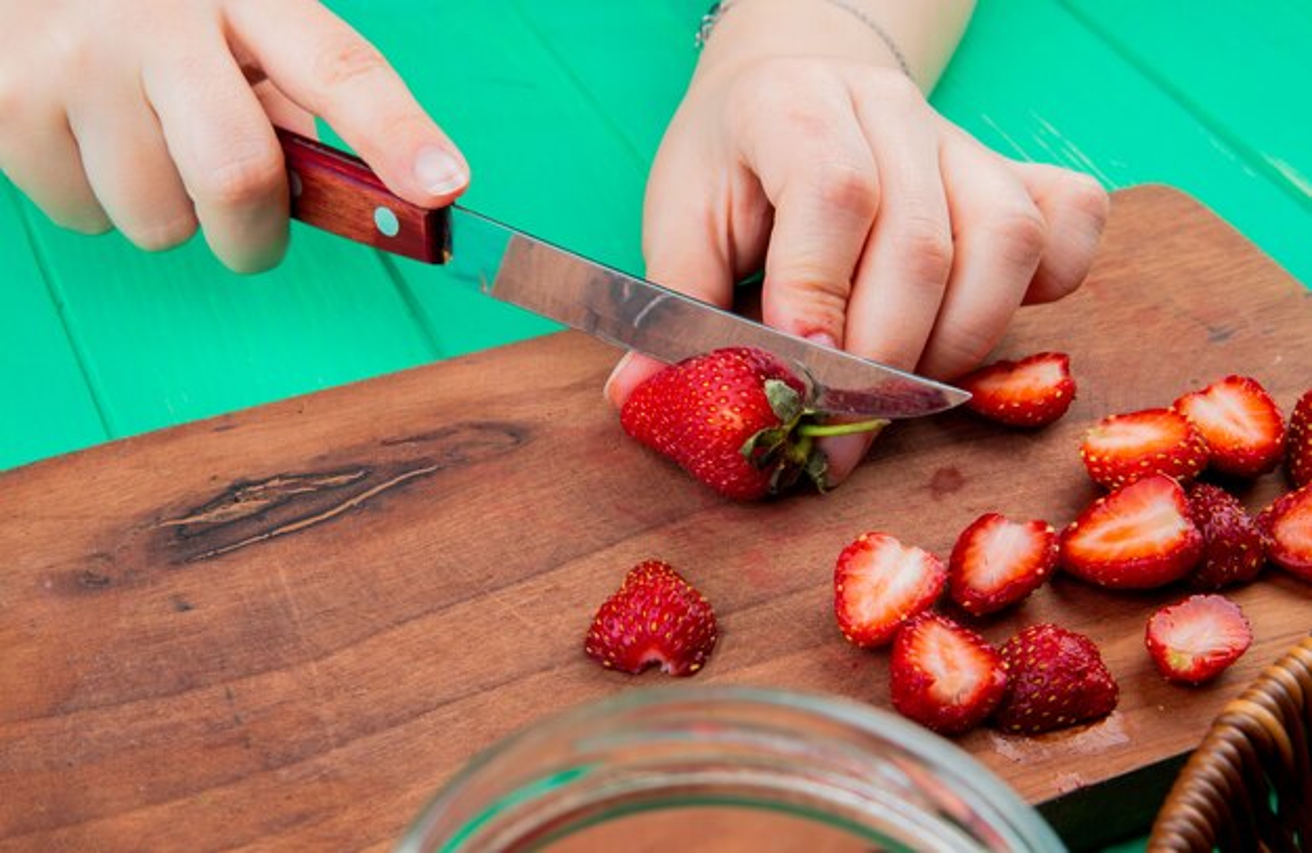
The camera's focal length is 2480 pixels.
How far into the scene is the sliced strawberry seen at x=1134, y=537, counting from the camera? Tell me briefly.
It's roughly 20.8 inches from the lens.
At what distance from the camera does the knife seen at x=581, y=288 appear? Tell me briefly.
Maybe 21.6 inches.
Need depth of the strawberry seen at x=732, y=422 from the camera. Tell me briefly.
Maybe 20.9 inches.
